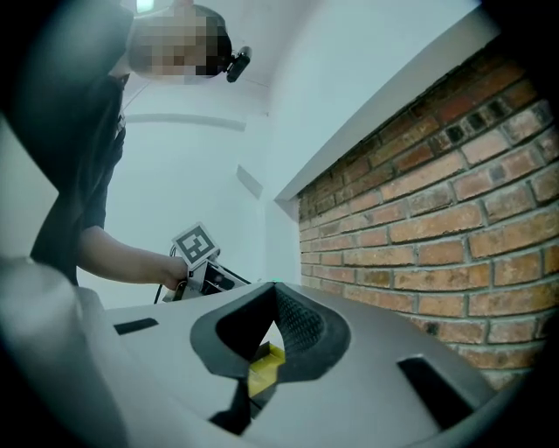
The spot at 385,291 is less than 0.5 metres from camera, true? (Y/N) Y
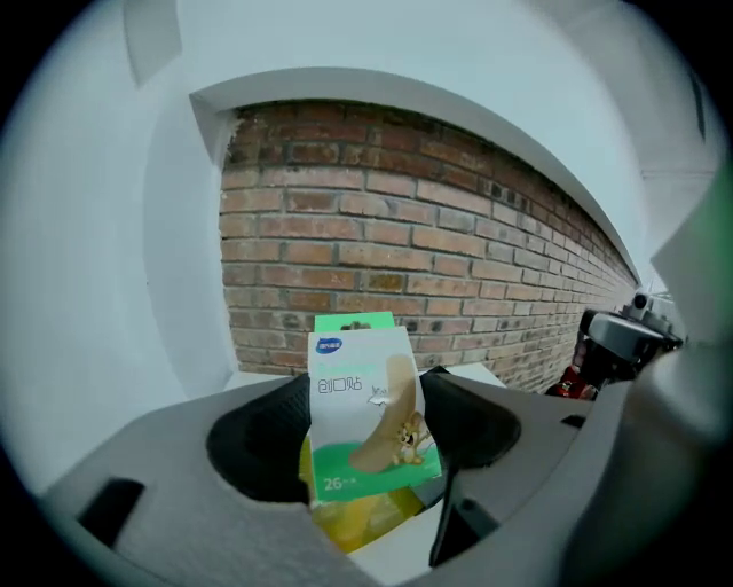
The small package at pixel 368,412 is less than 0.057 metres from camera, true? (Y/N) N
